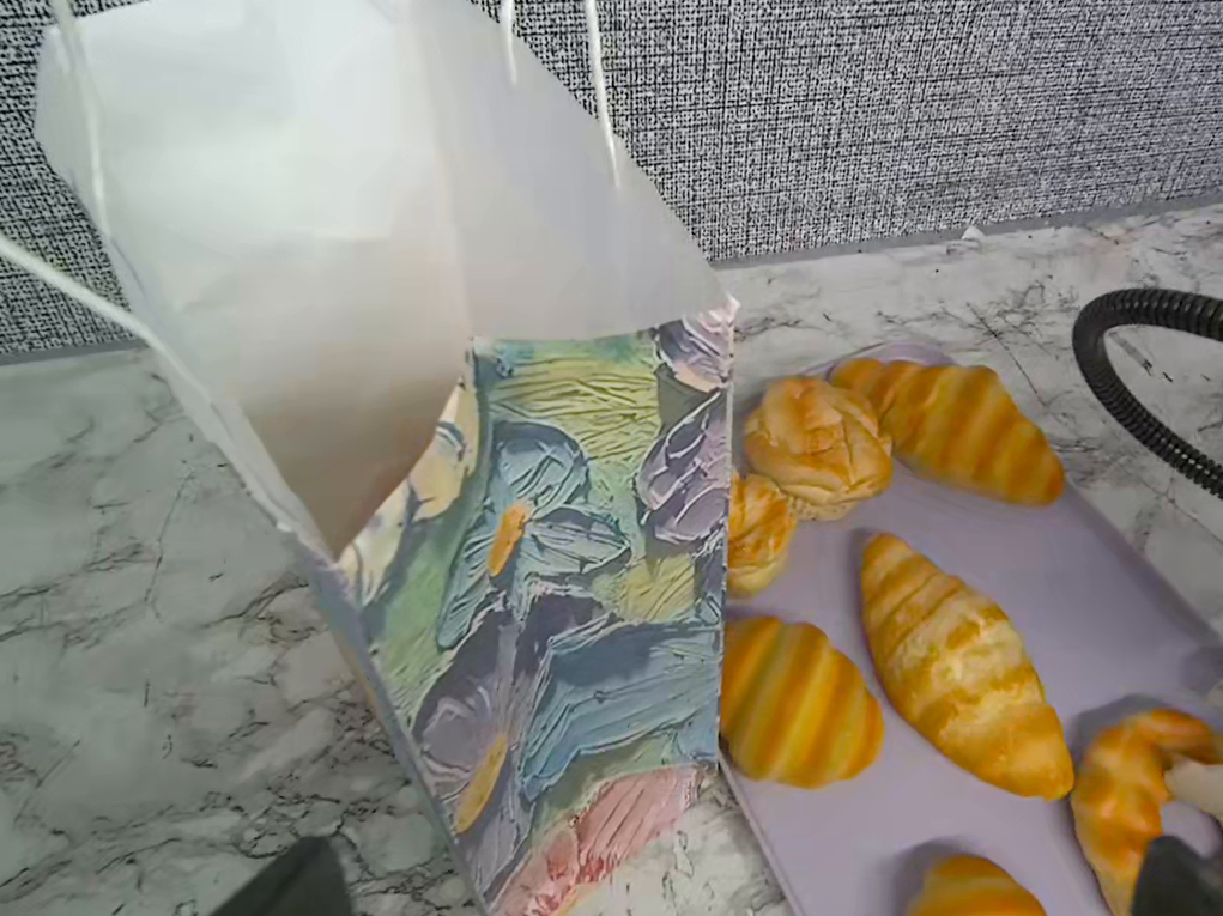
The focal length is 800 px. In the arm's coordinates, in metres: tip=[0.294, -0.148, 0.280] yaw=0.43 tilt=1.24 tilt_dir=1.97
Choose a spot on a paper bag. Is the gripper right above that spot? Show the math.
Paper bag: at (357, 207)
Where the gripper would land: below the picture
Gap right in the picture ≈ -0.138 m
Gap up in the picture ≈ 0.251 m
Picture right, in the arm's axes = (cos(yaw), sin(yaw)) = (cos(0.43), sin(0.43)) = (0.909, 0.417)
Picture up, in the arm's axes = (-sin(yaw), cos(yaw)) = (-0.417, 0.909)
Move = gap right × picture right + gap up × picture up = -0.138 × (0.909, 0.417) + 0.251 × (-0.417, 0.909) = (-0.230, 0.171) m
Target = tip + move = (0.294, -0.148) + (-0.230, 0.171) = (0.064, 0.023) m
Length of the move = √((-0.230)² + 0.171²) = 0.287 m
Lined up (within 0.02 m)? 0.287 ≥ 0.02, so no
